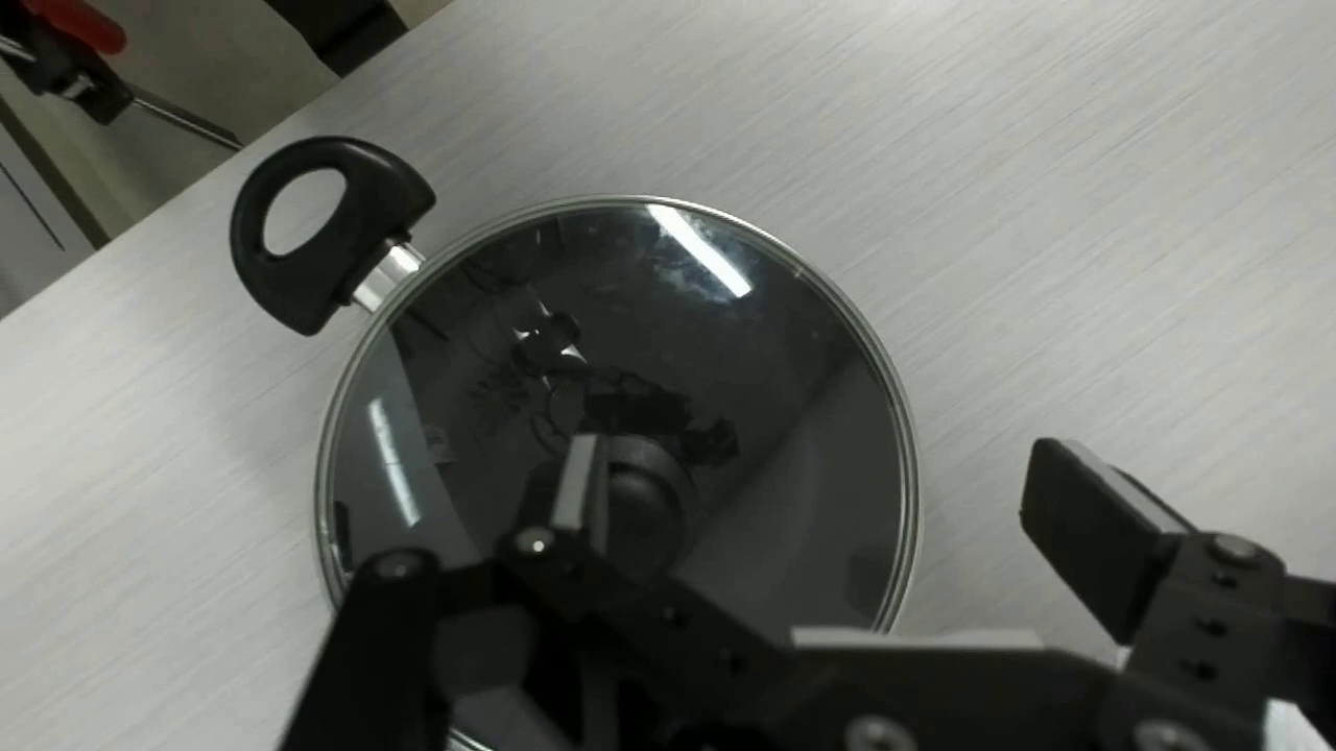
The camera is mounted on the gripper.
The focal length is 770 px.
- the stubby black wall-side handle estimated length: 7.9 cm
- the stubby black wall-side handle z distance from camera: 30.9 cm
